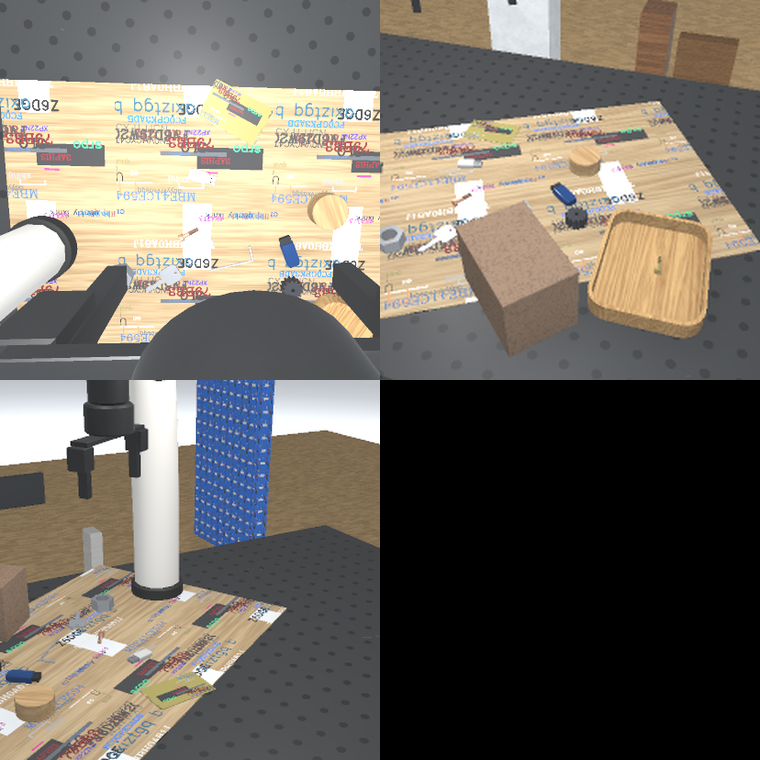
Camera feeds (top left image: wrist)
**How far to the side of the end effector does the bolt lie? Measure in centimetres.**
left 4.3 centimetres

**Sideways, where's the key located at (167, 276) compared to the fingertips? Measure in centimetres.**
left 7.2 centimetres

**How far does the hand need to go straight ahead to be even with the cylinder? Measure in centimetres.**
22.8 centimetres

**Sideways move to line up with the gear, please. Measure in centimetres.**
right 10.4 centimetres

